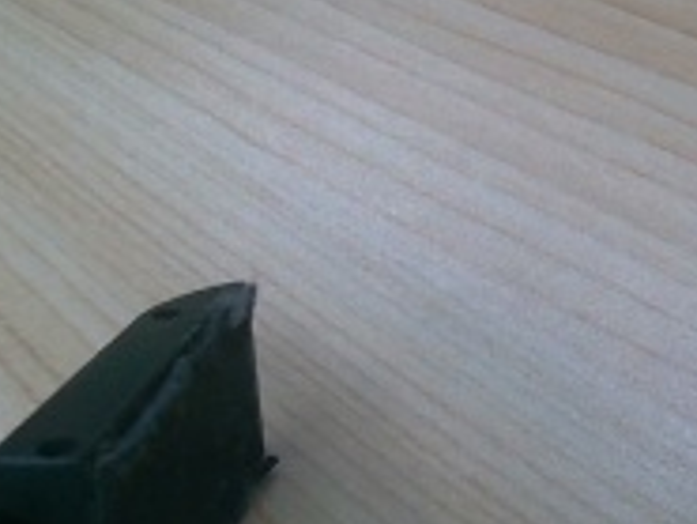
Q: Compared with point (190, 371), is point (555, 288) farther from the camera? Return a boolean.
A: True
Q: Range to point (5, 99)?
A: Approximately 0.188 m.
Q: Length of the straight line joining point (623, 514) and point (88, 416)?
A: Approximately 0.092 m.
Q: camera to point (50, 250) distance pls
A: Approximately 0.169 m.
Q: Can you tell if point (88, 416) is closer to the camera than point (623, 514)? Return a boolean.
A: True
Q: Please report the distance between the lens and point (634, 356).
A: Approximately 0.142 m.
